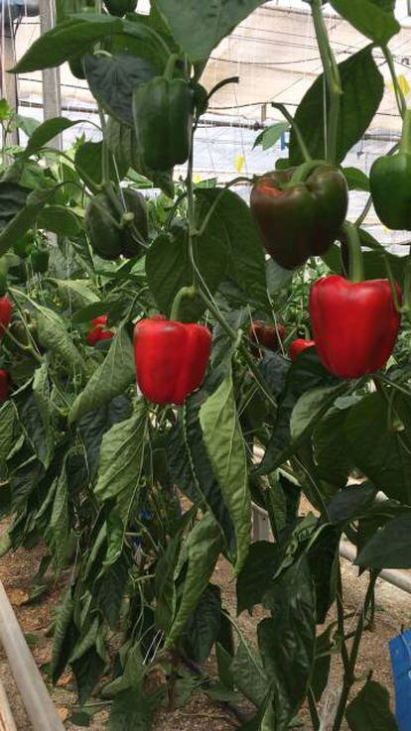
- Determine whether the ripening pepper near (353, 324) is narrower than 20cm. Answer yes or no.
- Yes.
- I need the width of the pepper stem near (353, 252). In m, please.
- 0.011m.
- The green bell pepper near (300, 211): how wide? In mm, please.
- 81mm.
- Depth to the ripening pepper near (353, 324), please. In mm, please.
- 1067mm.
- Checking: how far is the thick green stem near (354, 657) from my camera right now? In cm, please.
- 145.5cm.
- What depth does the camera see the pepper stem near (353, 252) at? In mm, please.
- 1077mm.
